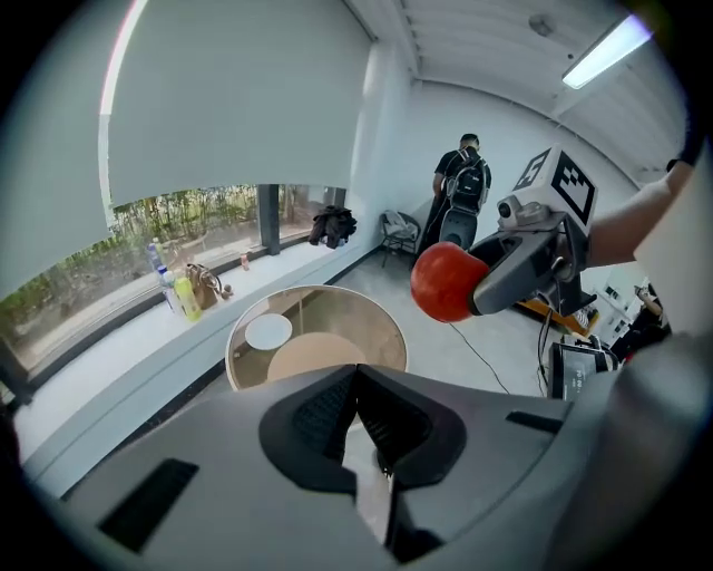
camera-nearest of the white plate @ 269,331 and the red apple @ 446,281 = red apple
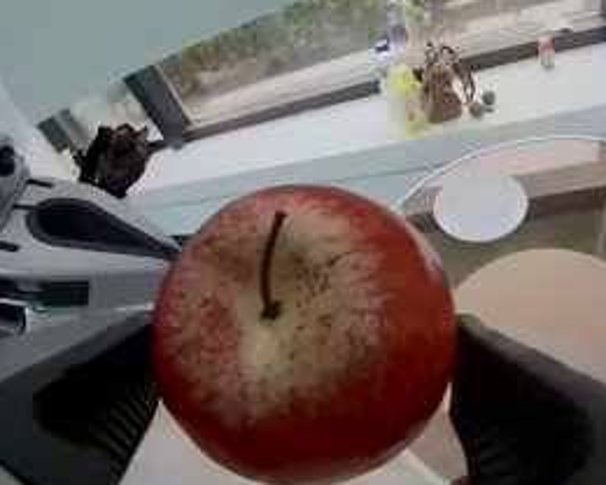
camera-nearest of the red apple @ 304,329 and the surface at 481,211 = red apple @ 304,329
